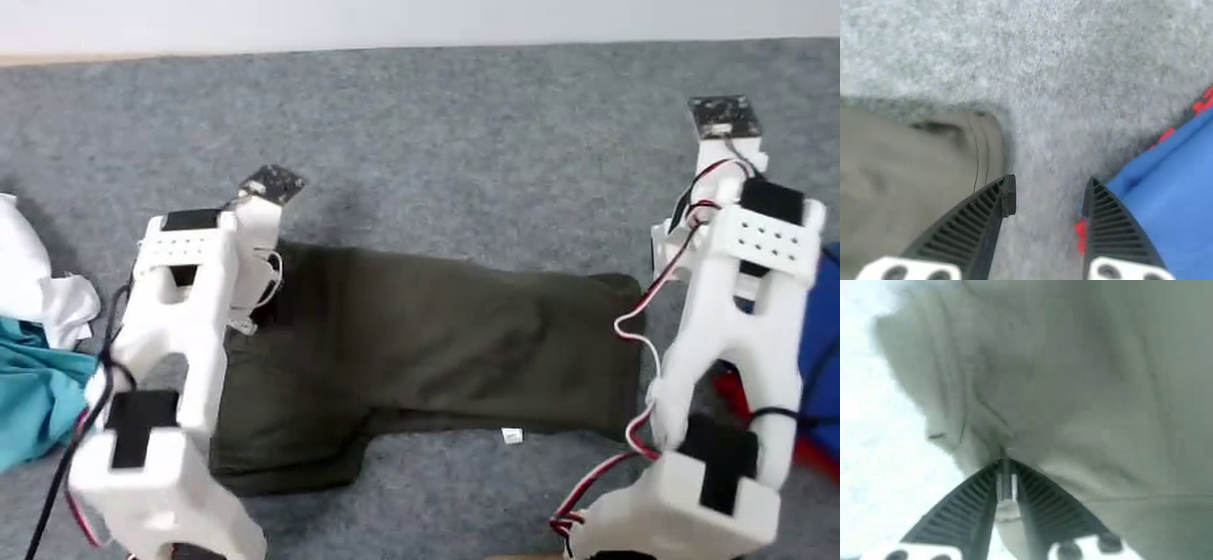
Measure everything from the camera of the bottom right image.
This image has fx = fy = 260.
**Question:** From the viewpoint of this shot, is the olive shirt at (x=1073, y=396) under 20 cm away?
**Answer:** Yes.

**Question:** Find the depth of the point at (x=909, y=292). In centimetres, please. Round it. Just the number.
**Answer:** 11

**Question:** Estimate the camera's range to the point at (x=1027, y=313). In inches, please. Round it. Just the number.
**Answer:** 5

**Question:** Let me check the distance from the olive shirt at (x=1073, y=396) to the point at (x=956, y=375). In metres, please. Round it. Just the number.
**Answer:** 0.06

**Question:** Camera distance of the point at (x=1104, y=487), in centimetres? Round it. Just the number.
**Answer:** 14

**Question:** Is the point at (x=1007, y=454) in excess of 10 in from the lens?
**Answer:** No.

